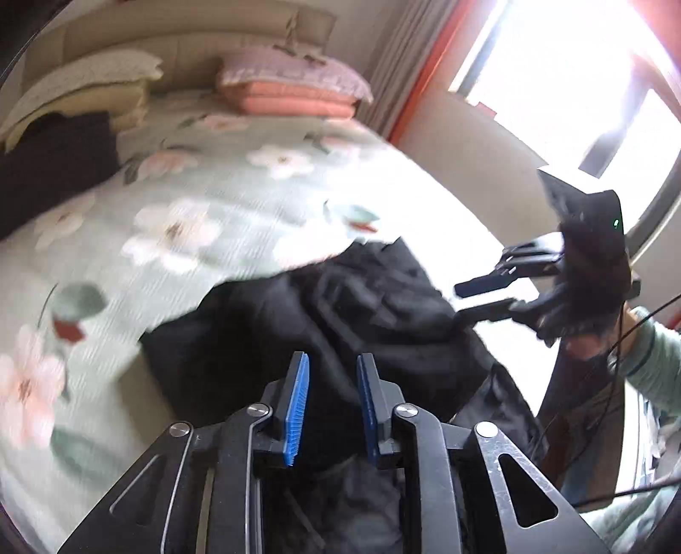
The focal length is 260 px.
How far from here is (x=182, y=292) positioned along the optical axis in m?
0.35

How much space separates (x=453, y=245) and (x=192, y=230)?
690 millimetres

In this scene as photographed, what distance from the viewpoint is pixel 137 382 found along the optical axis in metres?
0.25

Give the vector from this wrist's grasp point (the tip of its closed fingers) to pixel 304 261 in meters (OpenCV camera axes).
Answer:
(-0.057, -0.089, 0.343)

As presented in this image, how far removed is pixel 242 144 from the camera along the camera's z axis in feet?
2.29

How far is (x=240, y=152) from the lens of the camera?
2.170 feet

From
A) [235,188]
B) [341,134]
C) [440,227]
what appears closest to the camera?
[235,188]

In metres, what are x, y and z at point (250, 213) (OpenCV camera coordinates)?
(-0.177, -0.160, 0.507)

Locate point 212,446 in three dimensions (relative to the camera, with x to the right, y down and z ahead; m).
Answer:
(-0.038, 0.048, 0.064)

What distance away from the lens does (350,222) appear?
603 millimetres

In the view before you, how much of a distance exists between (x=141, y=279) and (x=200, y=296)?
0.366 feet

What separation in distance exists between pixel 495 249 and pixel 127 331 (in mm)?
1075

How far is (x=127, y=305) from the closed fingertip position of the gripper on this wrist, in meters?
0.35

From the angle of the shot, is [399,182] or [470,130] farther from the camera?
[470,130]

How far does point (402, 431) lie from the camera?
74 mm

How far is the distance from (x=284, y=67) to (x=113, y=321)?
3.600 feet

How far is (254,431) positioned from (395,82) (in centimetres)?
197.7

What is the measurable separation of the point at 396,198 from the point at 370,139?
0.54m

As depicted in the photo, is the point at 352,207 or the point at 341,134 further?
the point at 341,134

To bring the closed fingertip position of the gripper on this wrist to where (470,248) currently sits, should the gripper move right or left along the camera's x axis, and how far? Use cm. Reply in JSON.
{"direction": "right", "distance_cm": 42.9}

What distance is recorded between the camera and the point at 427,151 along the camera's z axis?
5.045 ft

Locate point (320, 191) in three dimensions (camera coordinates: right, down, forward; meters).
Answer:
(-0.040, -0.258, 0.649)

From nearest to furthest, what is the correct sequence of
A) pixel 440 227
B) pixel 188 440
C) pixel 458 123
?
pixel 188 440 → pixel 440 227 → pixel 458 123

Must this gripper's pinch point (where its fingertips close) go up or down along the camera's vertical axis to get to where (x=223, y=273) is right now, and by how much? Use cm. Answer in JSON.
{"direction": "up", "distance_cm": 6.3}

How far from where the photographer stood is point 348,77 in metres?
0.96

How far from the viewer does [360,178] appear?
78.4cm

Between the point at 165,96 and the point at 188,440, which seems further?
the point at 165,96
